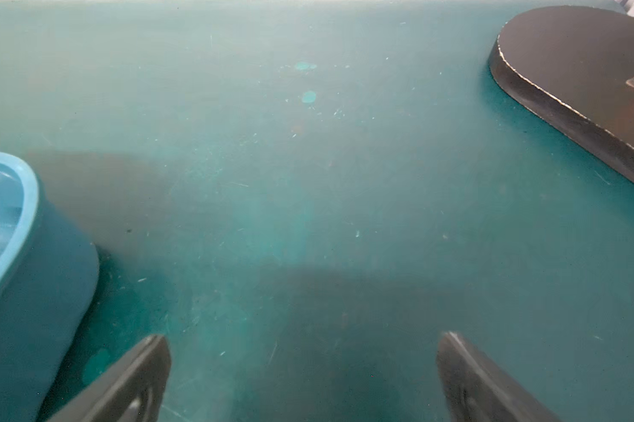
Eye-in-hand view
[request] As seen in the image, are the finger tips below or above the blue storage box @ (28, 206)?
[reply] below
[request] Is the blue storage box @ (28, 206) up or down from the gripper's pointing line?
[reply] up
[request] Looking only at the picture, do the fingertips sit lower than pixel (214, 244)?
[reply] yes
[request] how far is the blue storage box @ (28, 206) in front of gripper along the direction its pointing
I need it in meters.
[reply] about 0.037 meters
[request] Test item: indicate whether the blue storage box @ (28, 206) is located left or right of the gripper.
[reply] left
